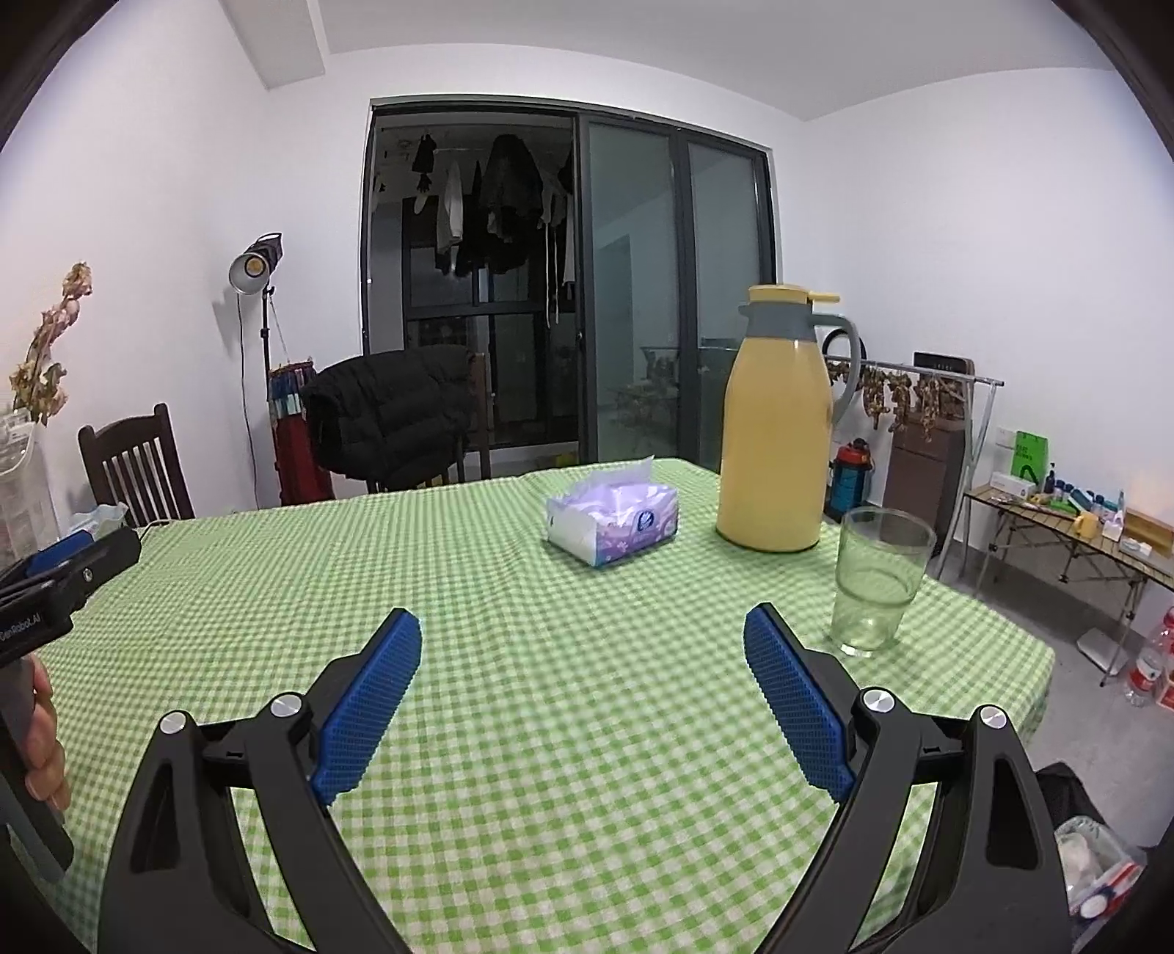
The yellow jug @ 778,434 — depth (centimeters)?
about 45.8cm
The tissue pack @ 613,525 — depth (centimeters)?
about 46.5cm
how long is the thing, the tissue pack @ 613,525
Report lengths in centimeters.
about 16.0cm
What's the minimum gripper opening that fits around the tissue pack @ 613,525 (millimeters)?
about 104mm
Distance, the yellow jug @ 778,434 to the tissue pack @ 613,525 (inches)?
about 8.1in
